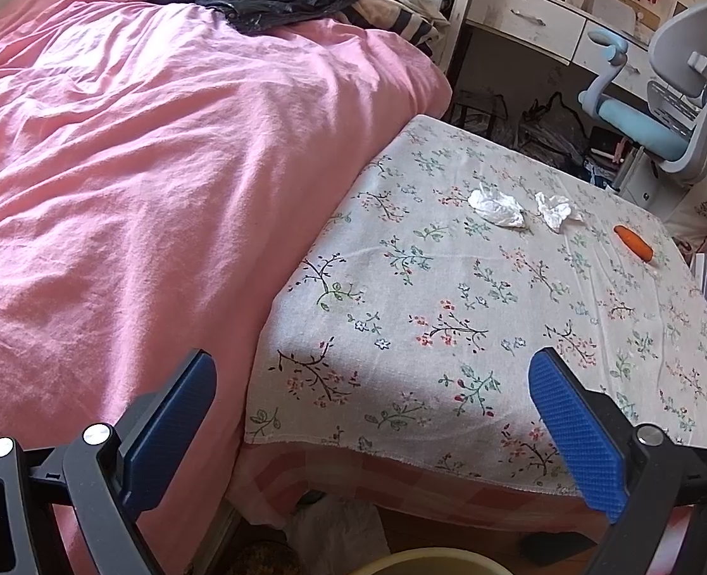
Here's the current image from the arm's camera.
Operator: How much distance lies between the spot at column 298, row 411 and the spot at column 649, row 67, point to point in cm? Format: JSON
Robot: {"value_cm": 156.4}
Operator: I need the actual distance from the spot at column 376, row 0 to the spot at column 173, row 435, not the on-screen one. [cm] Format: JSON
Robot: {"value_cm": 98.7}
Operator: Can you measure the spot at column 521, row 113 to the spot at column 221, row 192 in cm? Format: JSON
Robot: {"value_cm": 182.6}
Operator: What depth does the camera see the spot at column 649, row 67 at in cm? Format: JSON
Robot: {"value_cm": 93.9}
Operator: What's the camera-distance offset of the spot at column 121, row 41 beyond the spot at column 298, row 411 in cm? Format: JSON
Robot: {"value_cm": 24.8}
